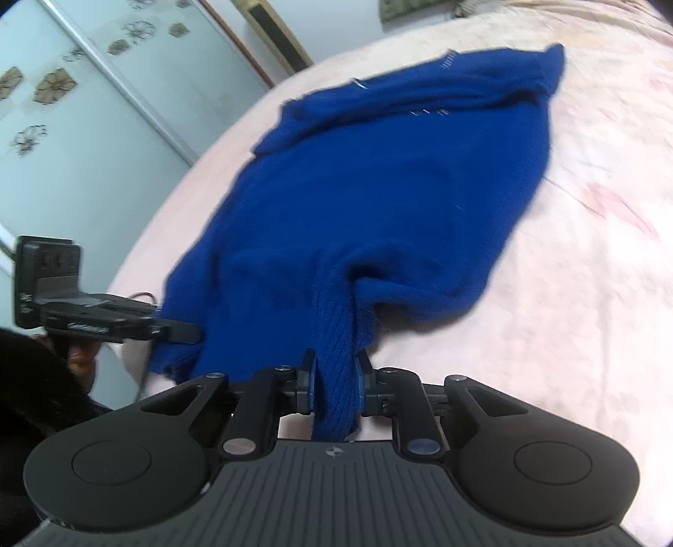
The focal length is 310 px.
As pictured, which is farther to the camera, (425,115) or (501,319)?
(425,115)

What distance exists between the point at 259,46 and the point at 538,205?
1.812 m

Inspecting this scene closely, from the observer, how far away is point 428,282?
172mm

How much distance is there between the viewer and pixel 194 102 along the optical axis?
1120mm

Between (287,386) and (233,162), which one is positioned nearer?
(287,386)

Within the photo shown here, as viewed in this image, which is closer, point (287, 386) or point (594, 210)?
point (287, 386)

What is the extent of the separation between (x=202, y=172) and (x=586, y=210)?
0.751 m

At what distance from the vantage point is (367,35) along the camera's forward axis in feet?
3.981

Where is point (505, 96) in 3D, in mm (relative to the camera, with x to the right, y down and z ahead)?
(167, -186, 236)

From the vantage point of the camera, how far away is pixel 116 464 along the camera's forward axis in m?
0.042

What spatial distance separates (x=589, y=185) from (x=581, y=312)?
0.356ft

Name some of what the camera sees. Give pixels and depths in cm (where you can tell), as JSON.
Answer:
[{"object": "bedspread", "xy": [568, 273], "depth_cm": 15.1}, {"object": "mirrored floral wardrobe door", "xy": [63, 105]}]

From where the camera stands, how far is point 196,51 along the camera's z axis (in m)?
1.104

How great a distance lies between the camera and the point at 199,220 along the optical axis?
0.489 meters

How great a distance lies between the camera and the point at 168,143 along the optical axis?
3.451ft

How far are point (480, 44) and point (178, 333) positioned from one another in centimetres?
62.0

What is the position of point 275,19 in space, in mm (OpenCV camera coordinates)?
(-276, -1198, 1026)

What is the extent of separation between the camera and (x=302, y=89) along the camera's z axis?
683mm
